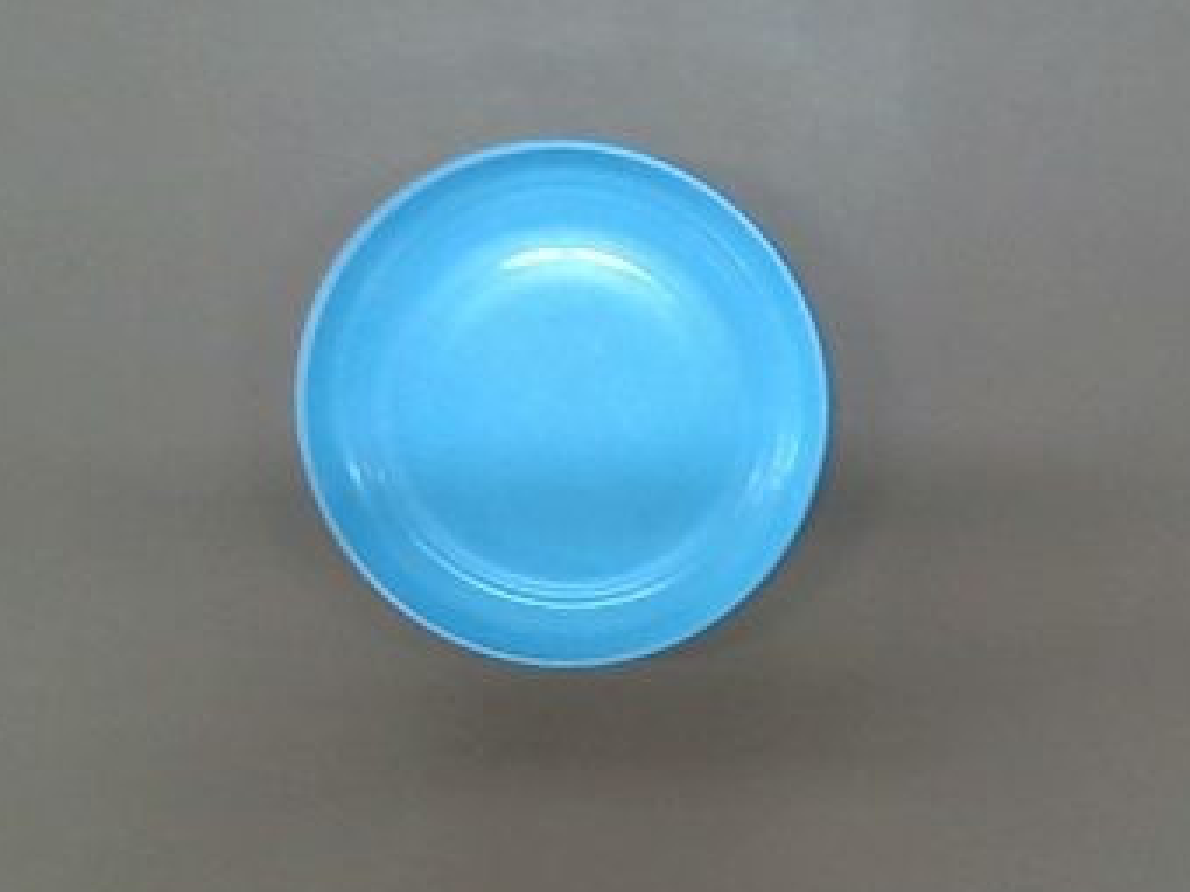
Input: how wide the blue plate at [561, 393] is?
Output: Just about 19.8 cm.
